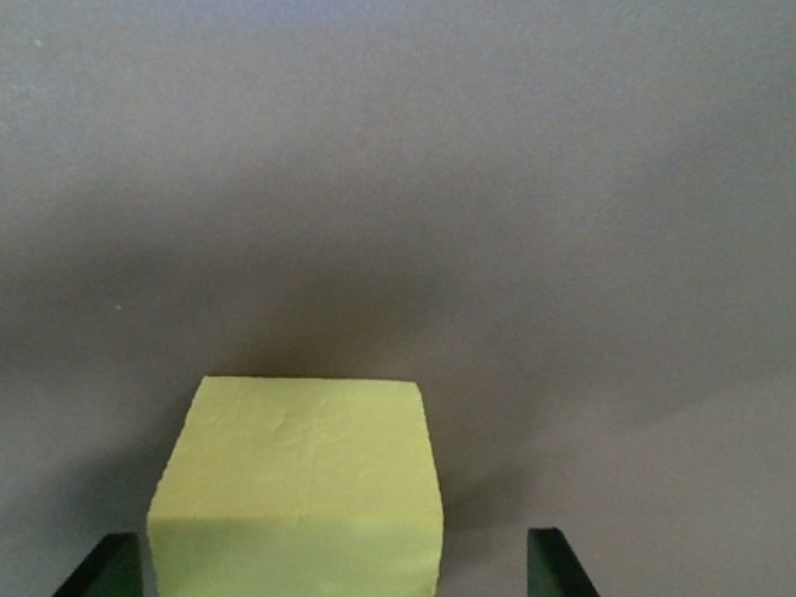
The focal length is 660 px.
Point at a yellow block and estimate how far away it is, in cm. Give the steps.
Location: (297, 513)
Edges: (150, 540), (440, 540)
Span in the image = 440 - 150 = 290 px
True span: about 5.8 cm
Distance = focal length * true span / span in the image = 660 * 5.8 / 290 = 13.2 cm
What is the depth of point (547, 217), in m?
0.173
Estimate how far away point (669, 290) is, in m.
0.183
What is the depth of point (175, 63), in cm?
15.7
